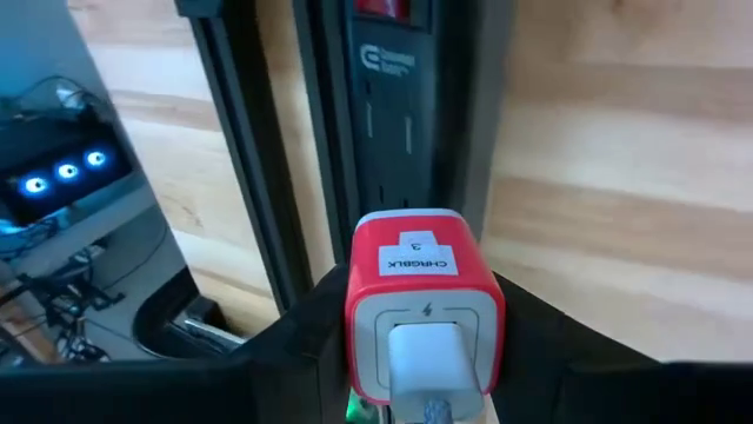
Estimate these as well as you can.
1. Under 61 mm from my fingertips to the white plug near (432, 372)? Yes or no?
yes
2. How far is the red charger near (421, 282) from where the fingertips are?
1.4 in
